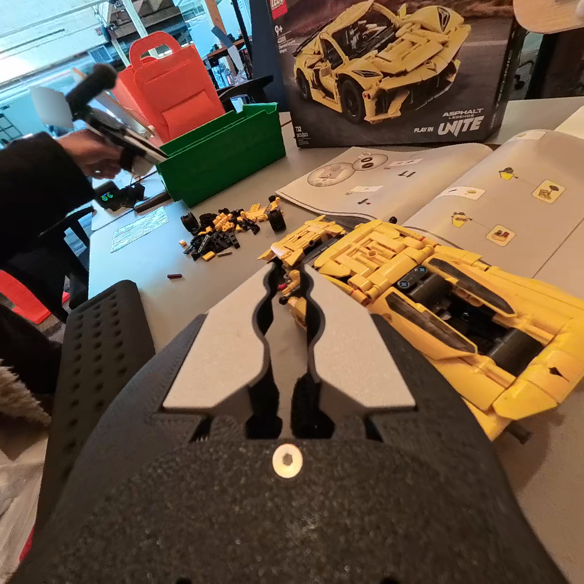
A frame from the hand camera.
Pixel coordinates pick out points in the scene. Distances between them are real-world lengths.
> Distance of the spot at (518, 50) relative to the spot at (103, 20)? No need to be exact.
723 cm
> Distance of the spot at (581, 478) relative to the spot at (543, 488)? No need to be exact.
2 cm
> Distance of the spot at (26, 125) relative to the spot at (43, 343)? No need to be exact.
661 cm
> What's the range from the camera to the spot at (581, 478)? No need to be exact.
12 cm
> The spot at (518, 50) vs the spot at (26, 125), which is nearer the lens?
The spot at (518, 50)
